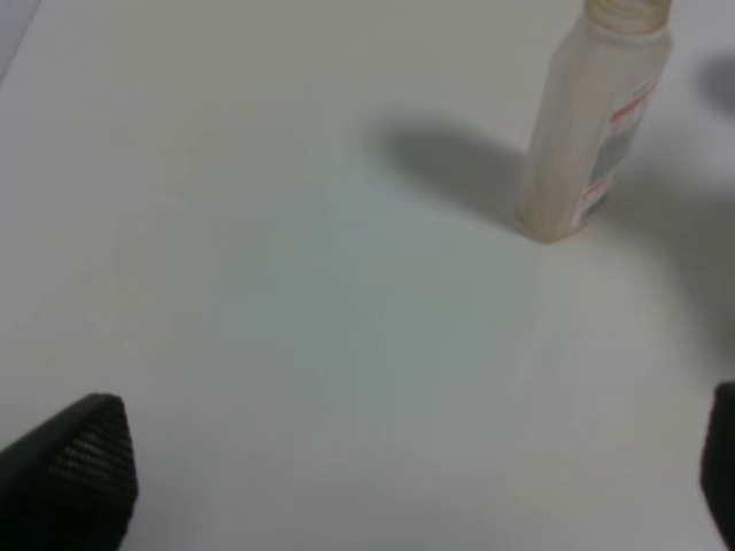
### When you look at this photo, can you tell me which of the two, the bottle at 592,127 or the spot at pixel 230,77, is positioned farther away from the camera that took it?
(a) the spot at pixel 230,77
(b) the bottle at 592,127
a

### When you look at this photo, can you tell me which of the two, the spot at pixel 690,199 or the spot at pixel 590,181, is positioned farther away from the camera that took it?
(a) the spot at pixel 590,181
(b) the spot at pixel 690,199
b

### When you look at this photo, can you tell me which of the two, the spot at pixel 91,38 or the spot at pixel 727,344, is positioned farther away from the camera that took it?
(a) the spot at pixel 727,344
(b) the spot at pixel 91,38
b

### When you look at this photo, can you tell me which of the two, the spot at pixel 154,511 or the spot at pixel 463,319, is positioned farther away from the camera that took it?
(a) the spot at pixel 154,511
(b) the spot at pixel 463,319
b

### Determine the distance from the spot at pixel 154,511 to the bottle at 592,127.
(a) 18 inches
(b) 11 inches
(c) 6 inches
b

